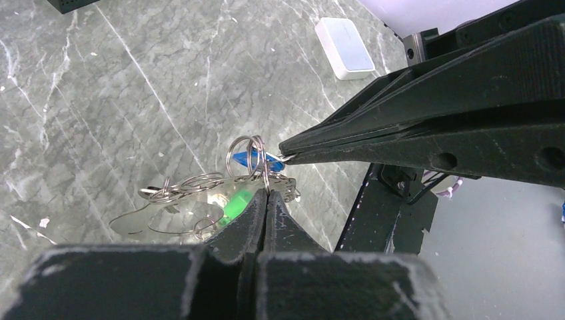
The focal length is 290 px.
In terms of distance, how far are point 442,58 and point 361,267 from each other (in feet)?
0.424

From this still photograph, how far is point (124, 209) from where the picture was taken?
0.875 ft

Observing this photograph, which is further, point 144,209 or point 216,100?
point 216,100

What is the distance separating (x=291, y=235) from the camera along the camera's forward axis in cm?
8.8

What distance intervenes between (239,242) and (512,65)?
10.0 centimetres

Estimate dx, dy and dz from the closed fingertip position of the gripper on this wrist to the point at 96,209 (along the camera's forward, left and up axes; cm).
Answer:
(10.8, 16.1, -2.5)

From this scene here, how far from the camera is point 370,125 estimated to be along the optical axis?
0.418ft

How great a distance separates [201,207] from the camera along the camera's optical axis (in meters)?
0.296

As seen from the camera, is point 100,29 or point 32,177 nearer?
point 32,177

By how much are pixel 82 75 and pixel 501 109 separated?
1.141ft

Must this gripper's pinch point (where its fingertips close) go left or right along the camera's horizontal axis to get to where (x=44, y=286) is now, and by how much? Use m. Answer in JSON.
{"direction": "left", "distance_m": 0.020}

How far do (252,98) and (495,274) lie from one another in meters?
0.464

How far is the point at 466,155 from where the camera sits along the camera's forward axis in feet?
0.357

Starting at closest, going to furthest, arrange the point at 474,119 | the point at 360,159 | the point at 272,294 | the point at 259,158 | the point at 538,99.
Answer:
the point at 272,294 → the point at 538,99 → the point at 474,119 → the point at 360,159 → the point at 259,158

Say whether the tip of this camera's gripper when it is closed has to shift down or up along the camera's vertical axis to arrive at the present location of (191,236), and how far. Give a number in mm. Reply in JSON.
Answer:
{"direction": "down", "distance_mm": 56}

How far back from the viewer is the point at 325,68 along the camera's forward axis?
1.477 ft

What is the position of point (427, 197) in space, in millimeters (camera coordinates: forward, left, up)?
(441, -225, -54)

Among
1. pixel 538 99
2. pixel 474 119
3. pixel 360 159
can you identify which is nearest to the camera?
pixel 538 99

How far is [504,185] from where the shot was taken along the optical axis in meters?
0.551

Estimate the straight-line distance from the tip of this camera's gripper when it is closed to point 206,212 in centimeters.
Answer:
16.6

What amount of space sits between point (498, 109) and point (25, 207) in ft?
1.067

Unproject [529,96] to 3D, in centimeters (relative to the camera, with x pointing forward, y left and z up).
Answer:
(8.8, -7.6, 2.0)

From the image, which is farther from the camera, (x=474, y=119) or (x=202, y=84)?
(x=202, y=84)

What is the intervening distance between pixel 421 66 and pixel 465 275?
0.408 metres

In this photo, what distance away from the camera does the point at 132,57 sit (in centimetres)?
32.2

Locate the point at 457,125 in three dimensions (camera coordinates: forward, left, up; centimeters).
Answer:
(11.2, -6.9, 1.4)

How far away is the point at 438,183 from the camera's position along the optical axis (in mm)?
463
